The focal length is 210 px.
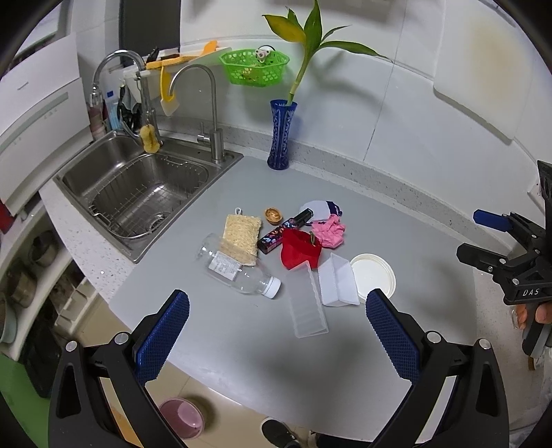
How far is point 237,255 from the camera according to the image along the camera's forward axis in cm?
32.3

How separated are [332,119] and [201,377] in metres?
0.567

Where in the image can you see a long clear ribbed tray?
(307, 303)

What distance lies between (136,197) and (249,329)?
58.8 centimetres

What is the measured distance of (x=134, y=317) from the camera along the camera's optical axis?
263 mm

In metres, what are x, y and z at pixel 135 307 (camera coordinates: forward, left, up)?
(0.274, 0.233, -0.120)

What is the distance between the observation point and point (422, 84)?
0.921 feet

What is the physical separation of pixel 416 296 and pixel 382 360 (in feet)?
0.483

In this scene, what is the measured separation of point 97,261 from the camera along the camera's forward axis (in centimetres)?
31.1

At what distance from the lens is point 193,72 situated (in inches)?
18.50

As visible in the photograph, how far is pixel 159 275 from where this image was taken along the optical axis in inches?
12.50

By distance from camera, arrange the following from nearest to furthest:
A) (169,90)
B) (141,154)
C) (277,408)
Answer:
(277,408) < (169,90) < (141,154)

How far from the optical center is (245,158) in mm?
554

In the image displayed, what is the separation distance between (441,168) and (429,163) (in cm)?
3.7

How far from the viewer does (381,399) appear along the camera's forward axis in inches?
8.54

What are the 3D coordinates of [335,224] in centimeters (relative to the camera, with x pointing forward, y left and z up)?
(38.9, -10.8, 1.6)

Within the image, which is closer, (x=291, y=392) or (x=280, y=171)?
(x=291, y=392)

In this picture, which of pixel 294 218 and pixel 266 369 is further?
pixel 294 218
